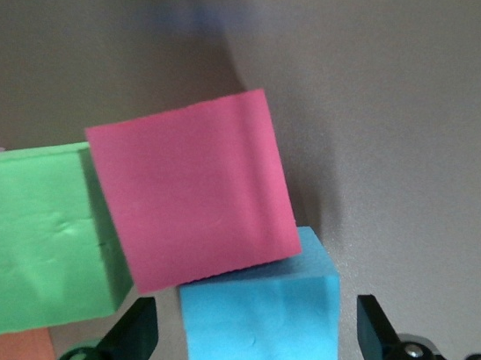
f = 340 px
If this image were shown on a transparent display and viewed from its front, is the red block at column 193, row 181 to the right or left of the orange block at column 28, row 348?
Right.
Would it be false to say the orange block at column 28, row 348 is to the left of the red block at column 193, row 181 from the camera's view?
No.
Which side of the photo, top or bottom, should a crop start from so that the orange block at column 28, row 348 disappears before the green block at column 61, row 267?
Bottom.
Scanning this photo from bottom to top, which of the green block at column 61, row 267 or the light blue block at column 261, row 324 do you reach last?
The green block.
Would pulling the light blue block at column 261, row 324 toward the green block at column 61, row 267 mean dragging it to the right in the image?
No.
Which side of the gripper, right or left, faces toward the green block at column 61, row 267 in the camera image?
Left.
